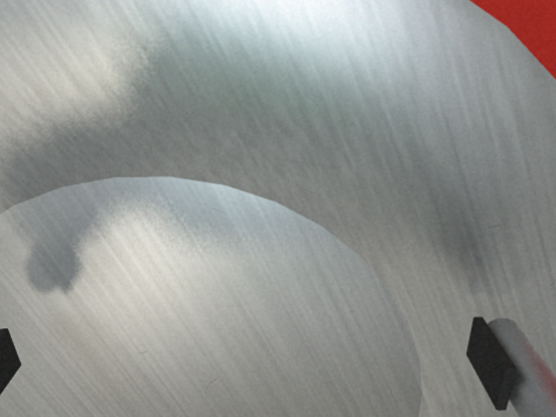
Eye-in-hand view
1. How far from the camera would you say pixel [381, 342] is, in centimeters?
11.8
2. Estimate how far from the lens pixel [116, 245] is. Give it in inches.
4.2
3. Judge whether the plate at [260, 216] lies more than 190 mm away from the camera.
No
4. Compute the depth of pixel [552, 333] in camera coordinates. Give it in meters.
0.108
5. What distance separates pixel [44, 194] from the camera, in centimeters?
10.1
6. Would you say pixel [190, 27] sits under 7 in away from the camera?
Yes
